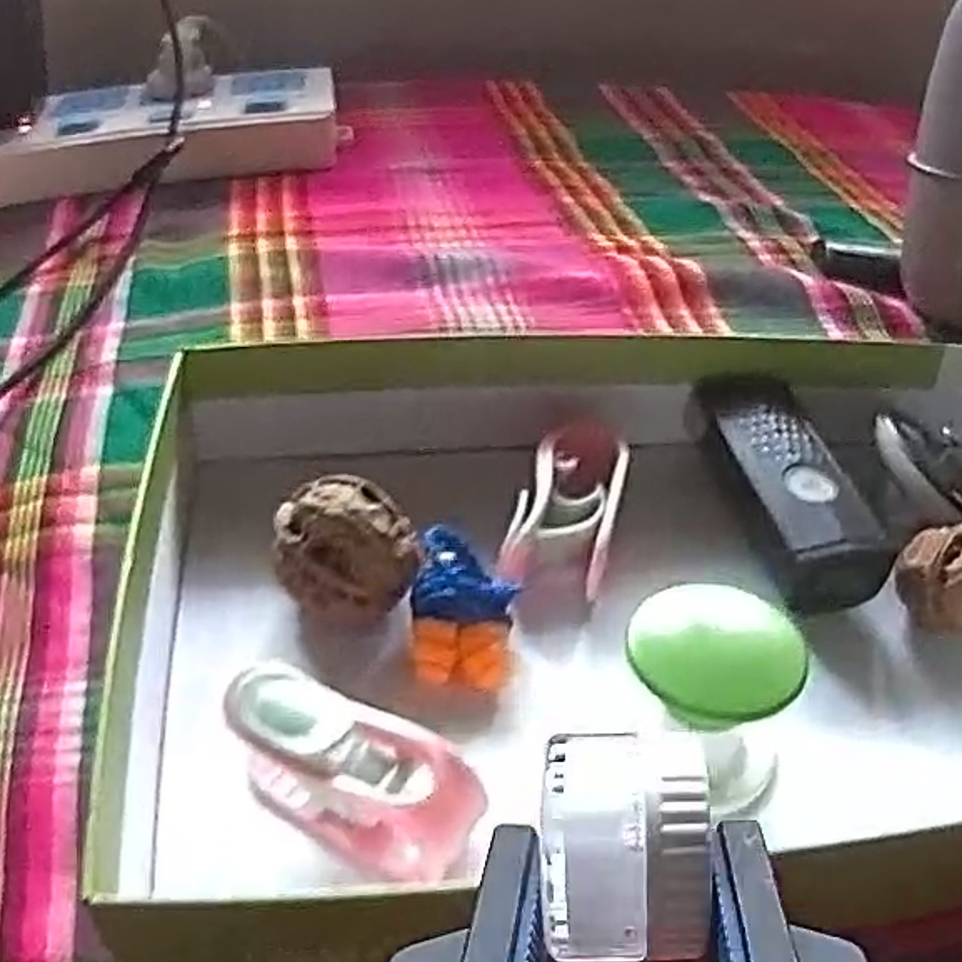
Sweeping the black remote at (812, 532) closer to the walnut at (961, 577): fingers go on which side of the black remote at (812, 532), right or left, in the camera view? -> left
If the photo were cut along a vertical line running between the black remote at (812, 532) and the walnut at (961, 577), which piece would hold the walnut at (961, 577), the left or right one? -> right
